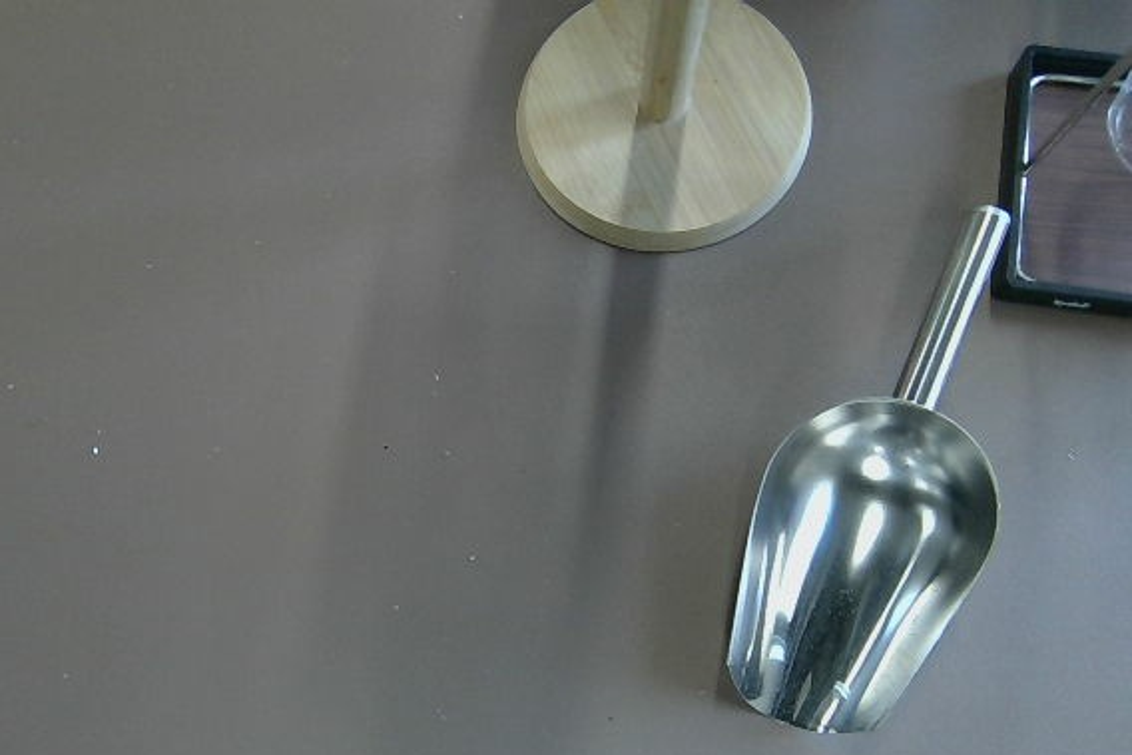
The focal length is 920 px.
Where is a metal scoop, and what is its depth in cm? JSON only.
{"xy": [877, 506], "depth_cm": 40.6}
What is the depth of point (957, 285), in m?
0.393
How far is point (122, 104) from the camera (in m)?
0.514
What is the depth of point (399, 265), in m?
0.478
